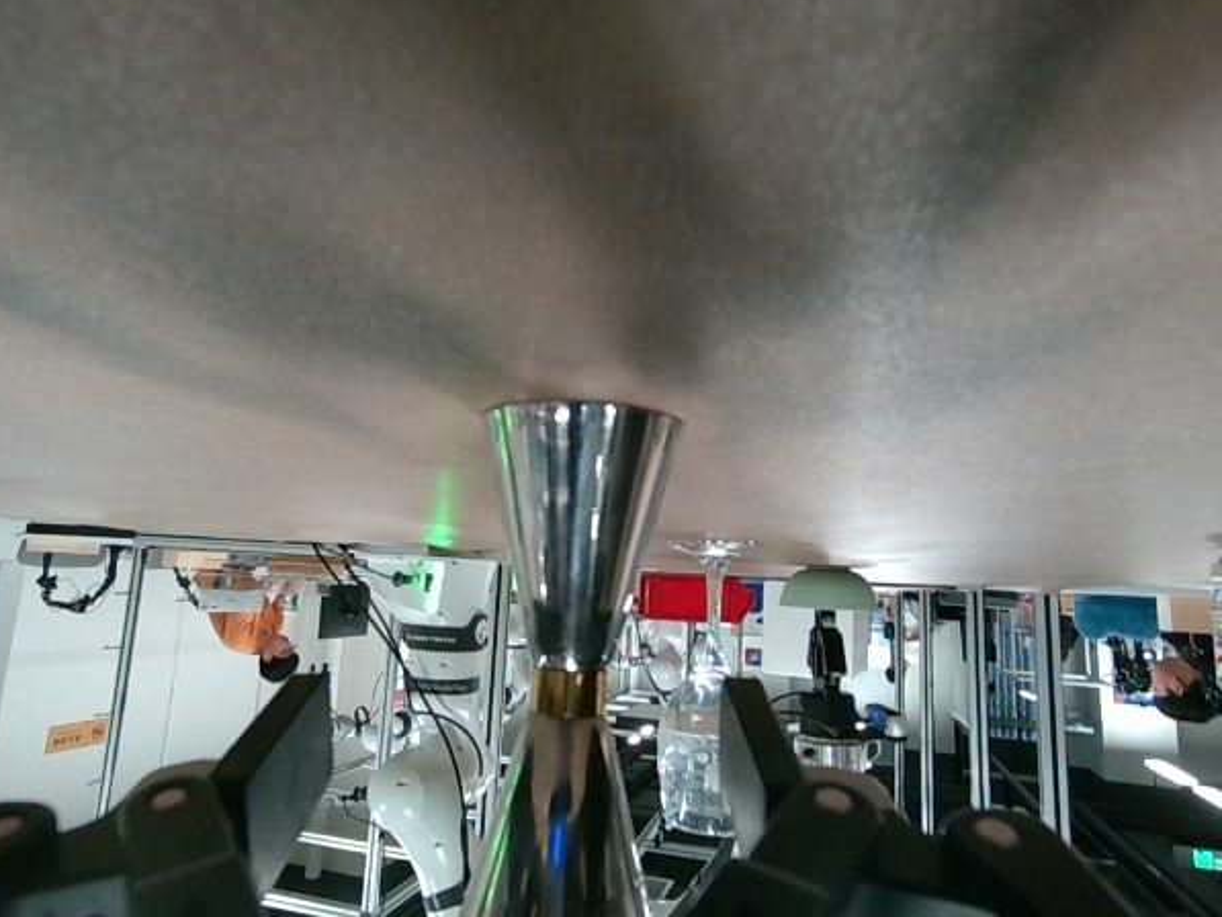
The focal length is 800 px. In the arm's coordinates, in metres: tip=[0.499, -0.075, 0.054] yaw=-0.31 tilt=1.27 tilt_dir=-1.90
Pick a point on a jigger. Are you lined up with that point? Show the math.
Jigger: pixel (578, 529)
Where the gripper would land if lowered straight down: (536, 433)
Error right in the picture ≈ 0.010 m
Error up in the picture ≈ 0.027 m (as if seen from straight overhead; perspective puts the point's pixel below the landing spot)
Picture right, in the arm's axes = (cos(yaw), sin(yaw)) = (cos(-0.31), sin(-0.31)) = (0.952, -0.305)
Picture up, in the arm's axes = (-sin(yaw), cos(yaw)) = (0.305, 0.952)
Move = error right × picture right + error up × picture up = 0.010 × (0.952, -0.305) + 0.027 × (0.305, 0.952) = (0.018, 0.023) m
Target = tip + move = (0.499, -0.075) + (0.018, 0.023) = (0.517, -0.052) m
Length of the move = √(0.018² + 0.023²) = 0.029 m
Lined up (within 0.02 m)? 0.029 ≥ 0.02, so no
